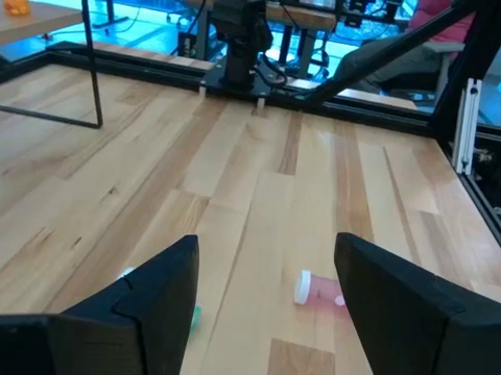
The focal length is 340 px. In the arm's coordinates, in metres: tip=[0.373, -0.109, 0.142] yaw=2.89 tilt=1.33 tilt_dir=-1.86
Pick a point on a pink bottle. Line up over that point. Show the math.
Pink bottle: at (317, 290)
Spot straight below the gripper: below the picture
Error right in the picture ≈ 0.081 m
Error up in the picture ≈ 0.107 m
Picture right, in the arm's axes = (cos(yaw), sin(yaw)) = (cos(2.89), sin(2.89)) = (-0.969, 0.249)
Picture up, in the arm's axes = (-sin(yaw), cos(yaw)) = (-0.249, -0.969)
Move = error right × picture right + error up × picture up = 0.081 × (-0.969, 0.249) + 0.107 × (-0.249, -0.969) = (-0.105, -0.084) m
Goal = tip + move = (0.373, -0.109) + (-0.105, -0.084) = (0.268, -0.193) m
Distance to move = √((-0.105)² + (-0.084)²) = 0.134 m
Lined up to begin with (within 0.02 m)? 0.134 ≥ 0.02, so no
